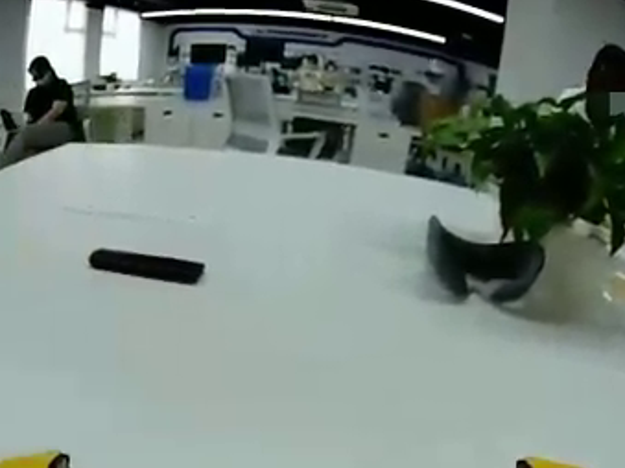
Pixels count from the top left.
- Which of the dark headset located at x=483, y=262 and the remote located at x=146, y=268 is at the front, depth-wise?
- It looks like the remote is nearer.
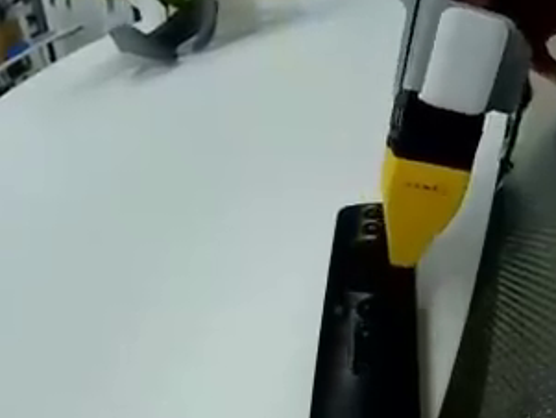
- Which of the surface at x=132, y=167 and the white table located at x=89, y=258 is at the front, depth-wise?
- It looks like the white table located at x=89, y=258 is nearer.
